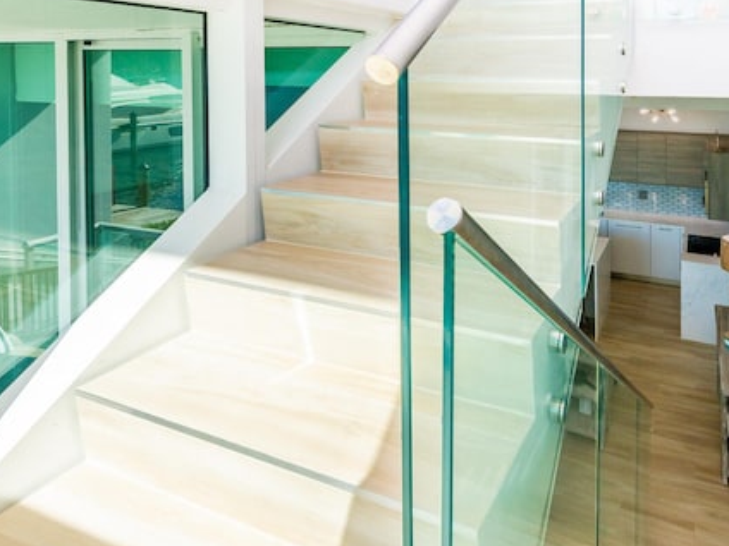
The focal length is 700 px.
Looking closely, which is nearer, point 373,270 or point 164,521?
point 164,521

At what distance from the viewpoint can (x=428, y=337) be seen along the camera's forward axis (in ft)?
2.94

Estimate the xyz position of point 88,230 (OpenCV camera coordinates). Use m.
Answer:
(-0.86, -0.14, 2.22)

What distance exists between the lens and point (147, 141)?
92.2 inches

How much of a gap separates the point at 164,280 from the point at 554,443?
122 centimetres

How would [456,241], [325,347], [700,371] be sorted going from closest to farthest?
[456,241] → [325,347] → [700,371]

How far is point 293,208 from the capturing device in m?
2.40

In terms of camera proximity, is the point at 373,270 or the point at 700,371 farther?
the point at 700,371

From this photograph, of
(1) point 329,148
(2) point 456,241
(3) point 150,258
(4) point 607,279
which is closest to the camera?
(2) point 456,241

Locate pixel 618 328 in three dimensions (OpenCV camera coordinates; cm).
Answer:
(300, 66, 815)

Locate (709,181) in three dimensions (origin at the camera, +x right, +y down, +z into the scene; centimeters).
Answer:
(449, -119, 875)

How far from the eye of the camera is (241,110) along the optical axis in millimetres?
2426

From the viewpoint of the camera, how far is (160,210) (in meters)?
2.40

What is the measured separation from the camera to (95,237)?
224 cm

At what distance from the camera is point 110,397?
179 centimetres

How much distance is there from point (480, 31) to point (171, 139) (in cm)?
153

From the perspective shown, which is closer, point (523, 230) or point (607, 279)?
point (523, 230)

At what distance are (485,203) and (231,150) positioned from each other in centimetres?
151

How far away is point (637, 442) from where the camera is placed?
3.14 m

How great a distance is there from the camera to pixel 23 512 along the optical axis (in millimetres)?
1710

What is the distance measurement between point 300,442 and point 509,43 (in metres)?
0.96

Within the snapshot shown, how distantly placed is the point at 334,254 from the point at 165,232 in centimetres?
56

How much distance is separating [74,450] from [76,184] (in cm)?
81
